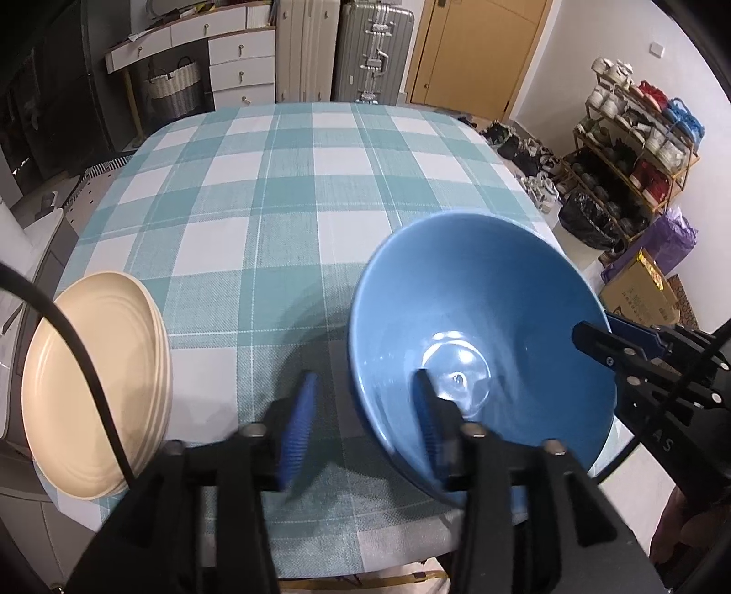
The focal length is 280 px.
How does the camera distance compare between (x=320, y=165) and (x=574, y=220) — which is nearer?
(x=320, y=165)

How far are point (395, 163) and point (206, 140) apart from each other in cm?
32.1

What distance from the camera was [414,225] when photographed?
14.8 cm

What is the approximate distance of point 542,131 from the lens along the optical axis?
1514 millimetres

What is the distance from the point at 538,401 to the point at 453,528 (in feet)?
0.376

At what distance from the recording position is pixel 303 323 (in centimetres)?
22.4

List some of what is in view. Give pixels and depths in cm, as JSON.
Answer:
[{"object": "cream plates", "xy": [128, 365], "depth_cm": 16.6}]

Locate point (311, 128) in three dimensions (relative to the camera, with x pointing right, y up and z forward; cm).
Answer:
(-8.6, 29.2, 39.7)

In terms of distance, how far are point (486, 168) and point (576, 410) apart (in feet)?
1.332

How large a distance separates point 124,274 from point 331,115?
43.9 cm

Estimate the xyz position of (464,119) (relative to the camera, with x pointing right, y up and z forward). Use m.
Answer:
(0.623, 1.128, 1.366)

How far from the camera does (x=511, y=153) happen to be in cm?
139.9

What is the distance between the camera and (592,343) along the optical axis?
0.126 m

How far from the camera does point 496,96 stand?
1610 mm

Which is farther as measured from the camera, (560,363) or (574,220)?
(574,220)

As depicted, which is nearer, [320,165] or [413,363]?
[413,363]

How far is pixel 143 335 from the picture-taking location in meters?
0.175

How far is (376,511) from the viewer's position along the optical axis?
6.16 inches
